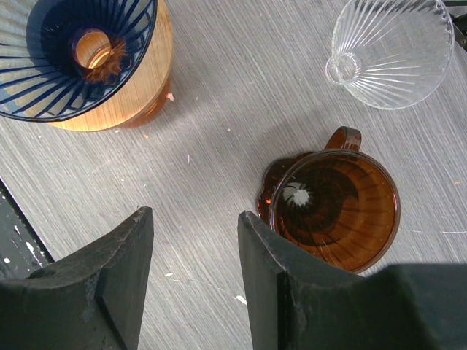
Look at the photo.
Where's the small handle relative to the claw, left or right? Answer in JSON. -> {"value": "right"}
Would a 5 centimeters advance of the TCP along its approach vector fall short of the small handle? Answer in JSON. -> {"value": true}
